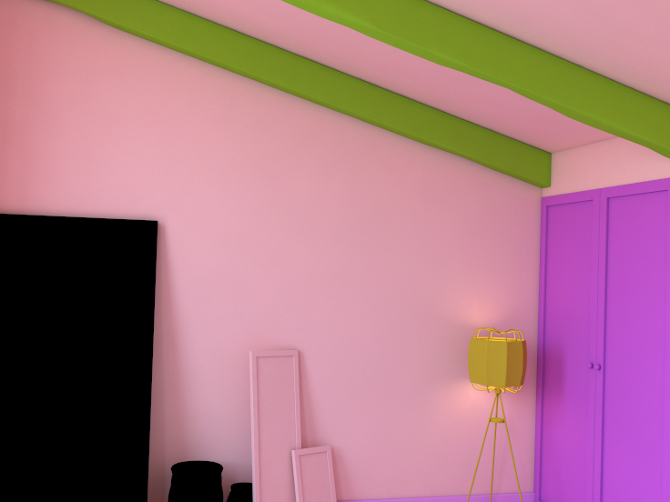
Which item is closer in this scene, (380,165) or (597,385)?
(597,385)

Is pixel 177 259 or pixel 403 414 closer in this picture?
pixel 177 259

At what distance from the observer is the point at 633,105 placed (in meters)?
4.88

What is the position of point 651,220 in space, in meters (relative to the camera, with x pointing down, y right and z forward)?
(-0.21, 2.14, 5.45)

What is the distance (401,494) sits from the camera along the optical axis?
252 inches

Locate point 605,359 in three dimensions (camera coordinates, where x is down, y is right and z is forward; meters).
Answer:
(0.79, 1.97, 5.88)

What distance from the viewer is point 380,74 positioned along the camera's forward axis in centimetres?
598

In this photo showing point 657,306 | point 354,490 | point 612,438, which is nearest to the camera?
point 657,306

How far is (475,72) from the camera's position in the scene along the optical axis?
183 inches

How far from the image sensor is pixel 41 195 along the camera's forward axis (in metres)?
5.71

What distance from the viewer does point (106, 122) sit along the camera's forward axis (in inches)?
230

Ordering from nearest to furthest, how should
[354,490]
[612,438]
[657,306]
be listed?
[657,306], [612,438], [354,490]

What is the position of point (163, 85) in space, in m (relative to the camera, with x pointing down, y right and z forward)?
(-1.22, -1.27, 5.95)

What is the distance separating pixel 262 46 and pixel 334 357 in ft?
7.98

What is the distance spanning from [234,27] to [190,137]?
87 centimetres

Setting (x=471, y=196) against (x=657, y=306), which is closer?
(x=657, y=306)

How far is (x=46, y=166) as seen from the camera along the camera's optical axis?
5.72m

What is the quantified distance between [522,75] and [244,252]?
250 centimetres

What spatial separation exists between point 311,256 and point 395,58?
5.38ft

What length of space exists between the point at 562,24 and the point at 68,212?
356cm

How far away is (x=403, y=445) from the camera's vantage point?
6424 mm

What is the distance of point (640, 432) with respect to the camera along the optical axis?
216 inches

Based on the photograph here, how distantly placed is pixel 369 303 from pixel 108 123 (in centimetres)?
239
